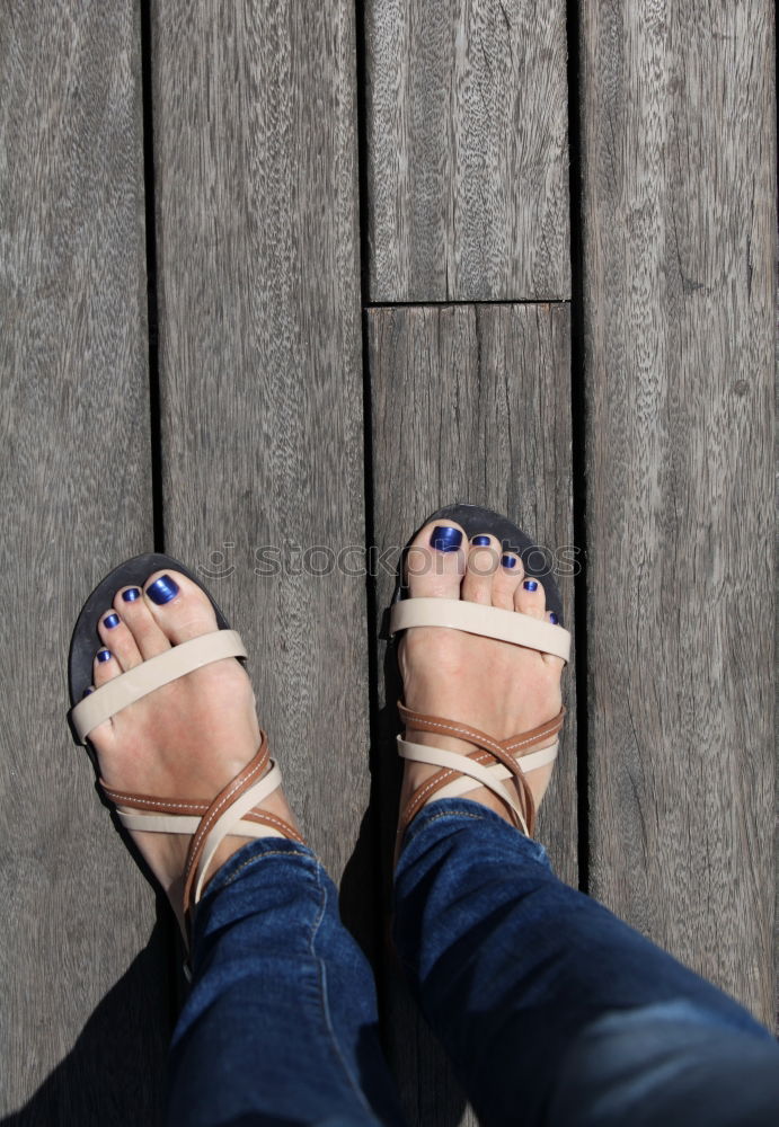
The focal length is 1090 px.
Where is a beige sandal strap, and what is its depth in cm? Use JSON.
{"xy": [481, 623], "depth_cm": 60.9}
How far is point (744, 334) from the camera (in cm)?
60.2
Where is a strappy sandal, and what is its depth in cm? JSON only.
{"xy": [145, 682], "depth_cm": 59.4}
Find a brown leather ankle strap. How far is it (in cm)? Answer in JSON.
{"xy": [209, 813], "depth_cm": 57.7}
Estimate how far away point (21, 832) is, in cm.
58.3
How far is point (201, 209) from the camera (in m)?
0.58
